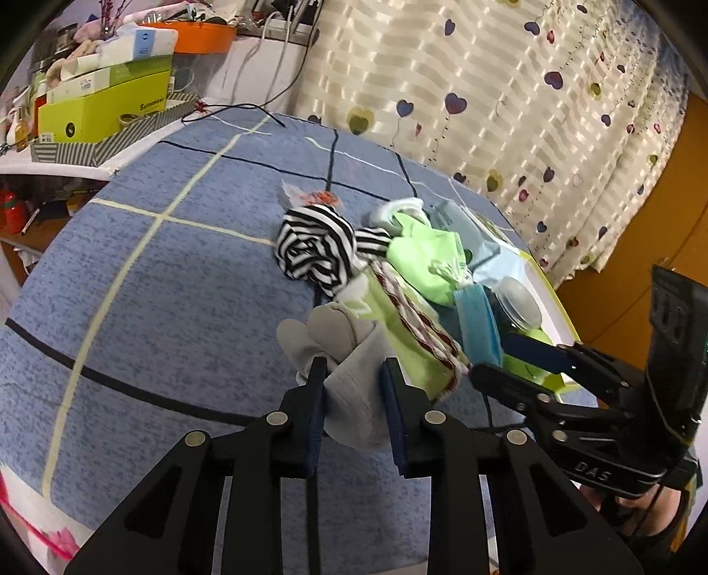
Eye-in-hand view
<question>In this picture, how far from the camera is the pale grey sock near (350, 398) (inches)?</question>
<answer>It's about 4.1 inches away.</answer>
<question>Tell me if the point at (453, 205) is beyond 9 inches from the camera.</question>
<answer>Yes.</answer>
<question>Is the point at (491, 320) nearer the camera than the point at (365, 458), or is it the reverse?</question>
<answer>The point at (365, 458) is nearer.</answer>
<question>Does the camera see the point at (352, 519) at a greater distance than the point at (313, 427)?</question>
<answer>Yes.</answer>
<question>Checking: how far is the point at (292, 100) from my camera right now (inches)?</question>
<answer>Approximately 21.1 inches.</answer>
